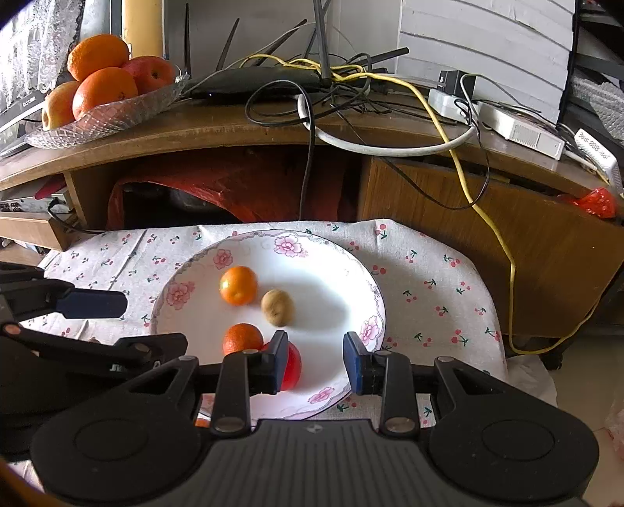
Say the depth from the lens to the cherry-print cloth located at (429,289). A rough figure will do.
26 cm
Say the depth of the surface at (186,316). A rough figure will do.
23 cm
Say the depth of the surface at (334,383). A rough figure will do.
18 cm
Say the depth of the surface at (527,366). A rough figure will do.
48 cm
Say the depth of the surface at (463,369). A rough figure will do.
8 cm
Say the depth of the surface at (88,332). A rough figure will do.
22 cm
